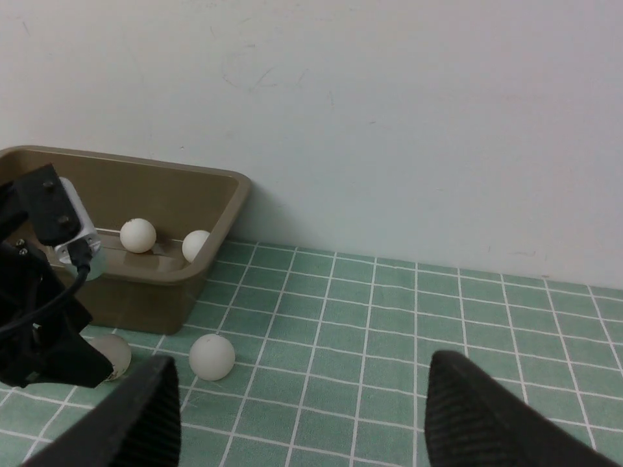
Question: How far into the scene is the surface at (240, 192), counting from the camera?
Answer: ~63.7 cm

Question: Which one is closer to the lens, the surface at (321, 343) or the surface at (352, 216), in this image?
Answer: the surface at (321, 343)

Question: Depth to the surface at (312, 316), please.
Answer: ~60.7 cm

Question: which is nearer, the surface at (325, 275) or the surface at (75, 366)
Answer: the surface at (75, 366)

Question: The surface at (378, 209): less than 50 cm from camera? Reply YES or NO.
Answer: NO

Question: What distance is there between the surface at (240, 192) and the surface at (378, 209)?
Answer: ~16.1 cm

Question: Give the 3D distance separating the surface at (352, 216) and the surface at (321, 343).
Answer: ~17.8 cm

